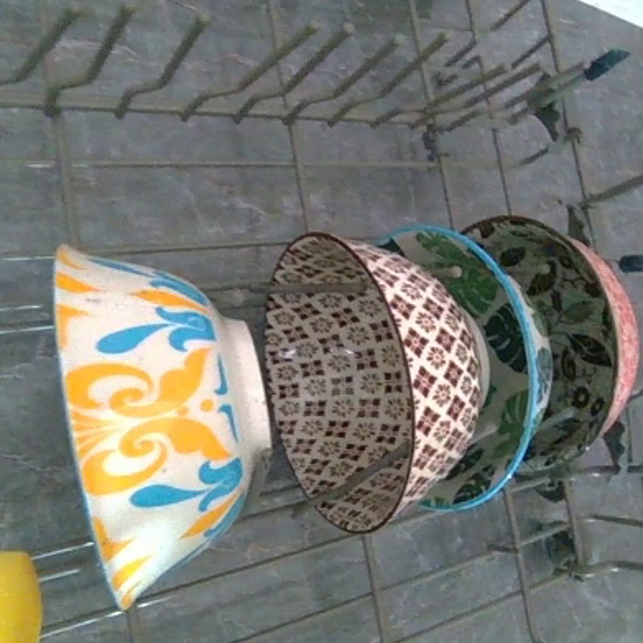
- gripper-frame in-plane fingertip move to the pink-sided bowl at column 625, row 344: 106 mm to the right and 38 mm down
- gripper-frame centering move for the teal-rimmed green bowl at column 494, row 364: 54 mm to the right and 44 mm down
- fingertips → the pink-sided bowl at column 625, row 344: 192 mm
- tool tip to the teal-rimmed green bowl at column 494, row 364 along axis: 151 mm
